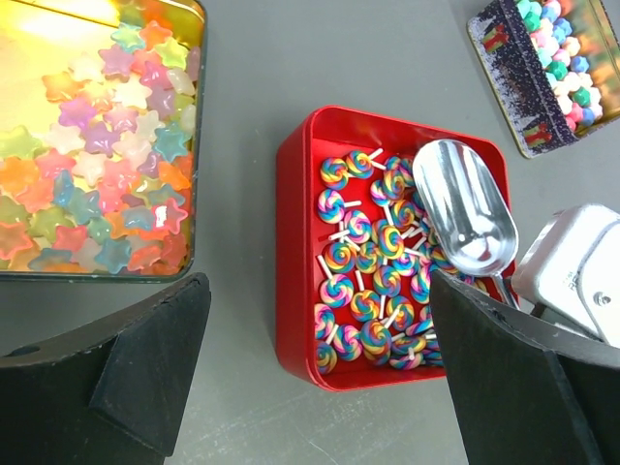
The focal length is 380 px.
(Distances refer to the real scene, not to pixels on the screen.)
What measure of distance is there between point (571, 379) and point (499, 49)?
16.72 inches

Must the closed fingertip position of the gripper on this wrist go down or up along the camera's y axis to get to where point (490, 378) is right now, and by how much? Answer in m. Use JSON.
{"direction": "down", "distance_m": 0.018}

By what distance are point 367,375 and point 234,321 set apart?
0.335 ft

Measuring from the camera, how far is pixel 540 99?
38.1 cm

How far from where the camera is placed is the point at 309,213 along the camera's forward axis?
23.8 cm

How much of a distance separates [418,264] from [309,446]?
6.53 inches

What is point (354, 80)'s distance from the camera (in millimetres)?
337

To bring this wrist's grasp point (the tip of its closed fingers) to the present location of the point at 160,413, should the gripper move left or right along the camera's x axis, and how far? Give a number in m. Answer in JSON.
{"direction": "left", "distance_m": 0.044}

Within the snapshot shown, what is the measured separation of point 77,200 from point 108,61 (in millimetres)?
93

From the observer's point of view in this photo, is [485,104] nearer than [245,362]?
No

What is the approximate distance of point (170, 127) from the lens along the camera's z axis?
9.52 inches

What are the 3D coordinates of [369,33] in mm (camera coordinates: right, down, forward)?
(51, -188, 354)

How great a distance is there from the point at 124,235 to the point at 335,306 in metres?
0.154

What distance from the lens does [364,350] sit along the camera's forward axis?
292mm

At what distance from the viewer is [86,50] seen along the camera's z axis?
0.236m

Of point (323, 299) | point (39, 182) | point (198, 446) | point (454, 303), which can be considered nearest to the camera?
point (454, 303)

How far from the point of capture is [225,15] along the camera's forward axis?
11.52 inches

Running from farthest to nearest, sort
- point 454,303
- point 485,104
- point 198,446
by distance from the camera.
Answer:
point 485,104, point 198,446, point 454,303

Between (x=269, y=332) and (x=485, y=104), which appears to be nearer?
(x=269, y=332)

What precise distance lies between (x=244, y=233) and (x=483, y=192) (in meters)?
0.194

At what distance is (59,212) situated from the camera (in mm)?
213

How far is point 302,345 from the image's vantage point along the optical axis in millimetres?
232

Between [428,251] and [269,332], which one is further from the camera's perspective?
[428,251]

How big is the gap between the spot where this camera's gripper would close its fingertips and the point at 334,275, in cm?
14.5

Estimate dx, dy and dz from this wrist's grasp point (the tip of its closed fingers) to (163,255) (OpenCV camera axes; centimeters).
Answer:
(-9.0, -0.6, 7.2)

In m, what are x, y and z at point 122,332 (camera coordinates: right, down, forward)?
(-0.045, 0.023, 0.087)

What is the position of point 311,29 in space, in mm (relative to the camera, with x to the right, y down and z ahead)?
(-3, -176, 326)
